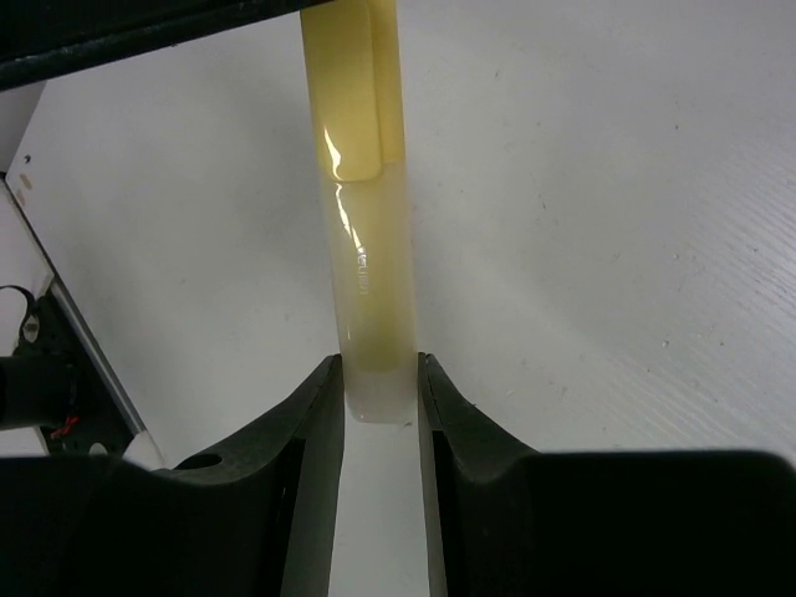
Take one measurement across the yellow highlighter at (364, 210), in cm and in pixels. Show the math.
Physical span ≈ 2.2 cm
Edges: (325, 214), (409, 207)
Span in the image = √((409 - 325)² + (214 - 207)²) = 84 px
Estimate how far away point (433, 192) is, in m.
0.281
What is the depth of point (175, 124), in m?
0.402
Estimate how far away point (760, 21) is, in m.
0.208
